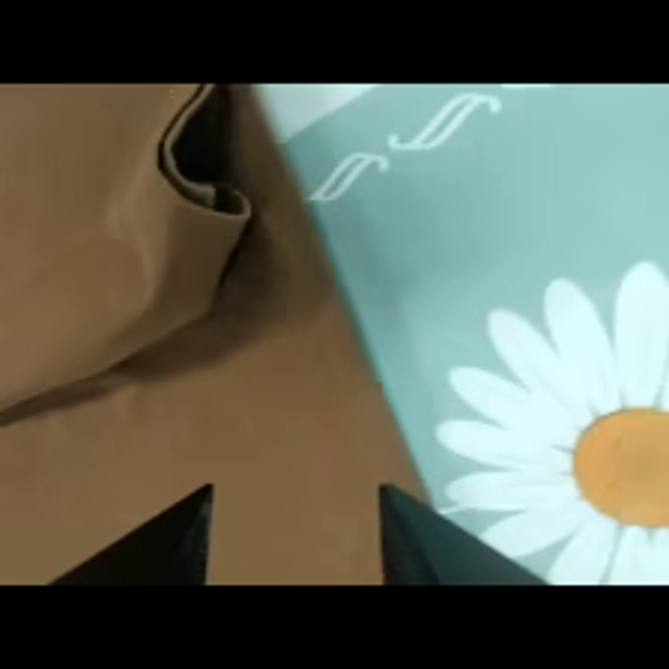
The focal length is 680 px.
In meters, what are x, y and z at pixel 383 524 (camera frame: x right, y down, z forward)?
(0.026, 0.042, 0.189)

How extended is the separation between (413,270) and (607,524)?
0.096 metres

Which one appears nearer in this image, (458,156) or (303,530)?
(458,156)

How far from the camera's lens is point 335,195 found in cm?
21.5

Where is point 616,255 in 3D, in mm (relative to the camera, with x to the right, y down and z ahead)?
(87, -31, 183)

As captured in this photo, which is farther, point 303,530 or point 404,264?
point 303,530

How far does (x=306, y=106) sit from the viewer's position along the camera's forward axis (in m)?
0.211

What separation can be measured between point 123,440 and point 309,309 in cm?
11.3

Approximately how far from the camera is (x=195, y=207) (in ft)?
0.662

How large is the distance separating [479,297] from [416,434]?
51 millimetres

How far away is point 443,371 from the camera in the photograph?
216 millimetres

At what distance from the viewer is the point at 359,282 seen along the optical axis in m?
0.220

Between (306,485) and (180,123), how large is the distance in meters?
0.134

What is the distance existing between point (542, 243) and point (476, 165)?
2.9 cm

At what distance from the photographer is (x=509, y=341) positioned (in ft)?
0.666

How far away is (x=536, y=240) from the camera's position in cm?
19.1

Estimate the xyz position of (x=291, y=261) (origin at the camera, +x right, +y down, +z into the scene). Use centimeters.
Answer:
(0.0, -3.7, 23.0)

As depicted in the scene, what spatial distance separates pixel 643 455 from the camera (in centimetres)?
19.4

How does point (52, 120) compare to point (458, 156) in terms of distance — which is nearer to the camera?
point (458, 156)

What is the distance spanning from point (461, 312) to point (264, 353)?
0.074m

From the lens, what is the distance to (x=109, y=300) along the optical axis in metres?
0.274
